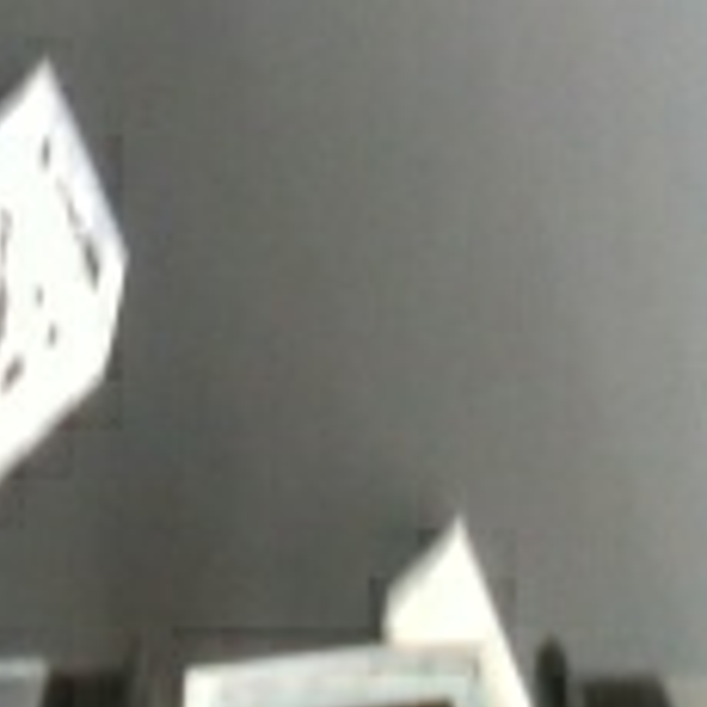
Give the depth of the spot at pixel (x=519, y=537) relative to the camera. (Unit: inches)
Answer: 9.2in
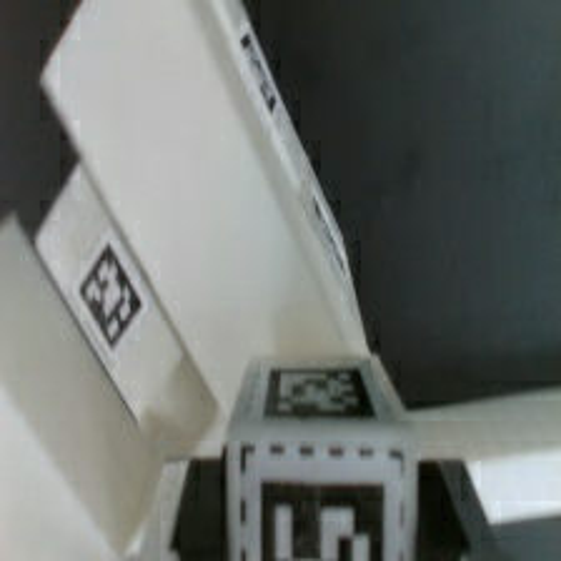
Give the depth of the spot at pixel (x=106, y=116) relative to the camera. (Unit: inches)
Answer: 3.5in
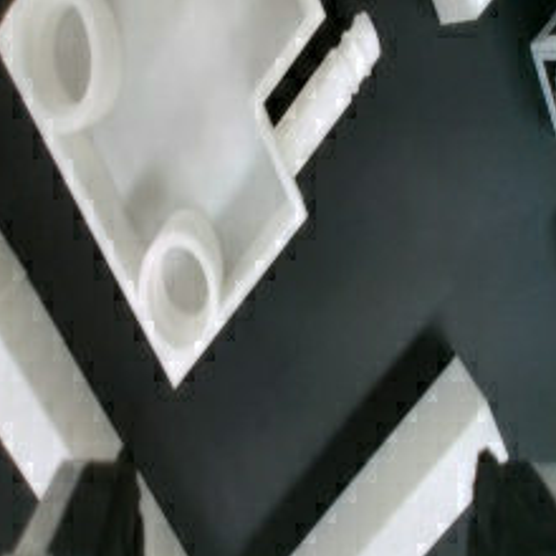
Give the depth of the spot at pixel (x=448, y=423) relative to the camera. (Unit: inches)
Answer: 7.3in
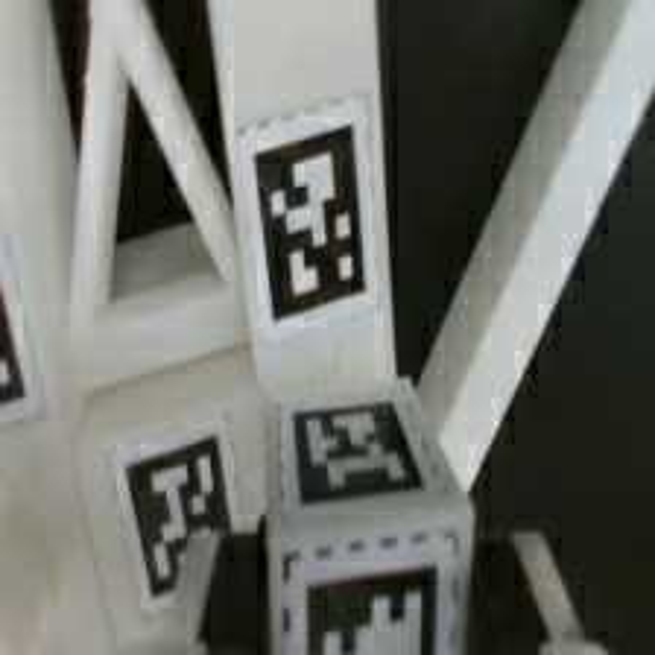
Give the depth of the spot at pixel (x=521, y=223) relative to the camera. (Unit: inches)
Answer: 7.2in
